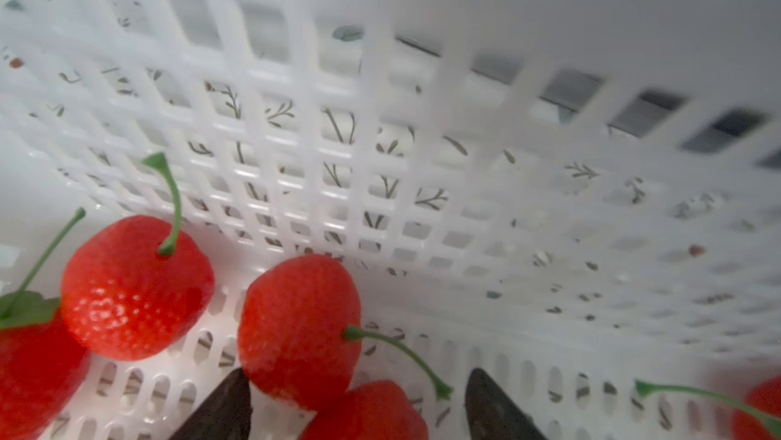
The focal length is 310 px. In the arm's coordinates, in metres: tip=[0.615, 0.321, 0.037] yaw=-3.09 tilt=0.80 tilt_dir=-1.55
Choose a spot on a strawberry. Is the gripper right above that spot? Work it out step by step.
Strawberry: at (138, 277)
Spot straight below the gripper: (363, 387)
Offset right in the picture ~ -0.062 m
Offset up in the picture ~ 0.028 m
Picture right, in the arm's axes = (cos(yaw), sin(yaw)) = (cos(-3.09), sin(-3.09)) = (-0.999, -0.052)
Picture up, in the arm's axes = (-sin(yaw), cos(yaw)) = (0.052, -0.999)
Move = offset right * picture right + offset up * picture up = -0.062 * (-0.999, -0.052) + 0.028 * (0.052, -0.999) = (0.063, -0.025) m
Goal = tip + move = (0.615, 0.321) + (0.063, -0.025) = (0.678, 0.296) m
Distance to move = sqrt(0.063**2 + (-0.025)**2) = 0.068 m
Lined up (within 0.02 m)? 0.068 >= 0.02, so no
